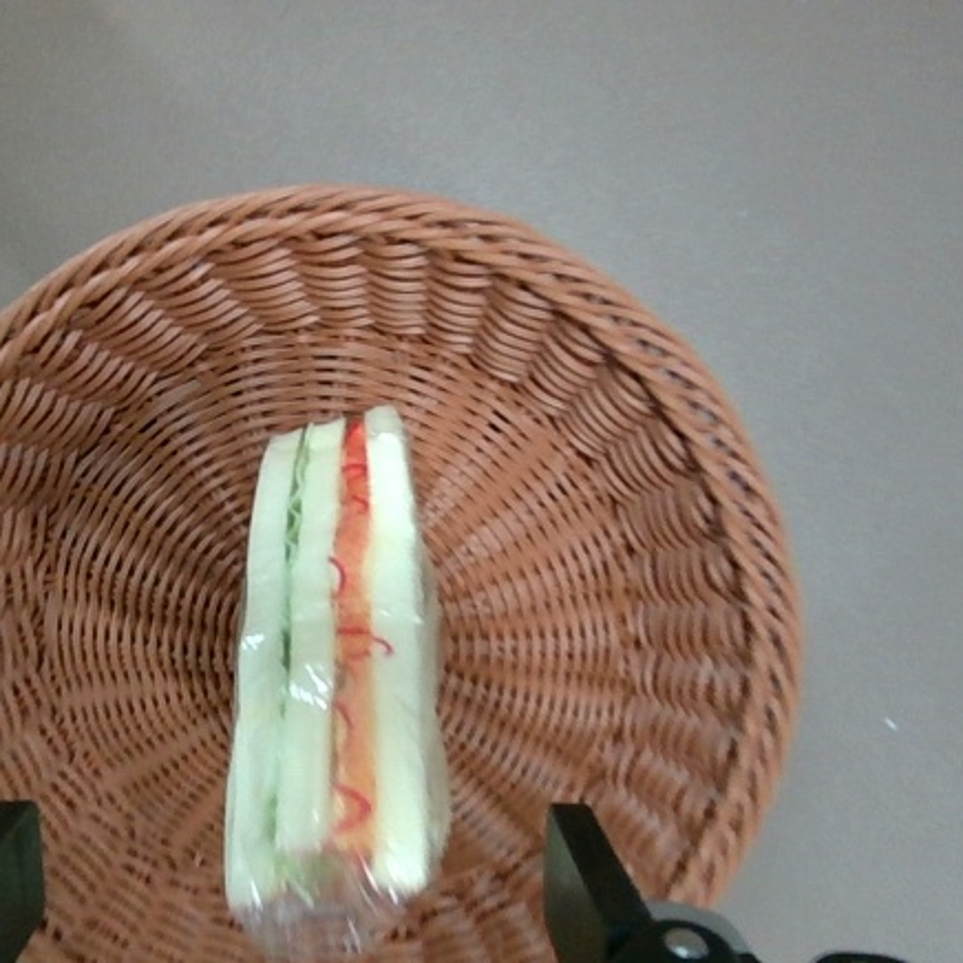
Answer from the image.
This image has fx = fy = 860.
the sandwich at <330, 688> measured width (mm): 55
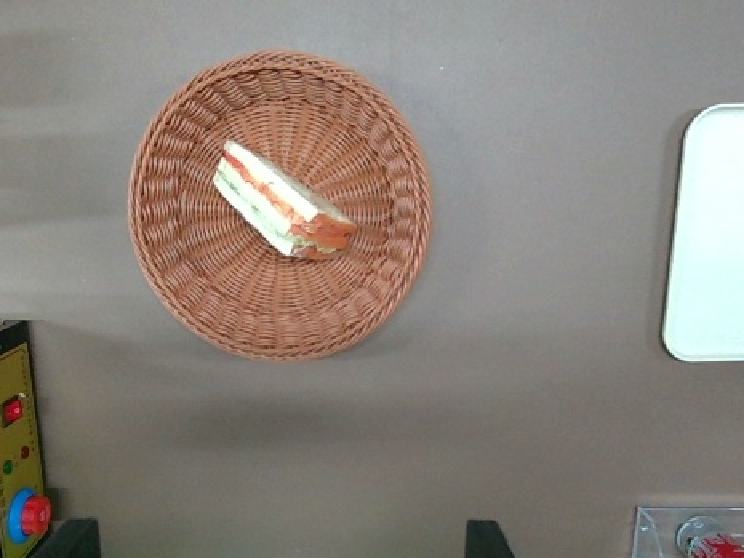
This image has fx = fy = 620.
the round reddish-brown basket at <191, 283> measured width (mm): 291
